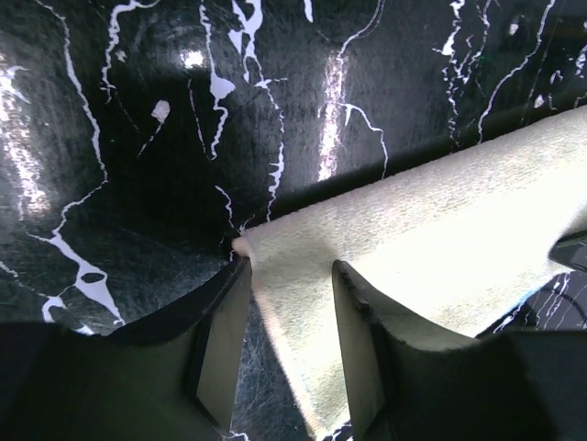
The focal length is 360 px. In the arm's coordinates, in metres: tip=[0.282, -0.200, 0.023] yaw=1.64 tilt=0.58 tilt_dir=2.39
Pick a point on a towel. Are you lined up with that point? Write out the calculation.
Towel: pixel (453, 234)
Going straight down, the gripper lands at: (290, 270)
Offset right in the image ≈ 0.086 m
Offset up in the image ≈ 0.000 m
Image right, in the arm's axes = (cos(yaw), sin(yaw)) = (cos(1.64), sin(1.64)) = (-0.069, 0.998)
Image up, in the arm's axes = (-sin(yaw), cos(yaw)) = (-0.998, -0.069)
Move = offset right * image right + offset up * image up = 0.086 * (-0.069, 0.998) + 0.000 * (-0.998, -0.069) = (-0.006, 0.086) m
Target = tip + move = (0.282, -0.200) + (-0.006, 0.086) = (0.276, -0.114) m
Length of the move = sqrt((-0.006)^2 + 0.086^2) = 0.086 m
Lined up (within 0.02 m)? 0.086 >= 0.02, so no
